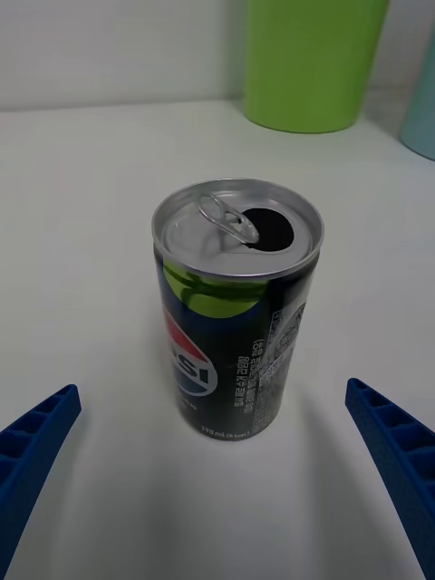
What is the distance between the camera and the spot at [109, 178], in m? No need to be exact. About 0.34 m
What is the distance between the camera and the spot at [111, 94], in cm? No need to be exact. About 49 cm
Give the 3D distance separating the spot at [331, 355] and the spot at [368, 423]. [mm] About 78 mm
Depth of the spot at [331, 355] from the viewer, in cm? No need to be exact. About 20 cm
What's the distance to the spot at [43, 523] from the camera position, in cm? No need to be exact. About 14 cm
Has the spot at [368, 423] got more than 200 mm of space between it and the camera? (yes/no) No
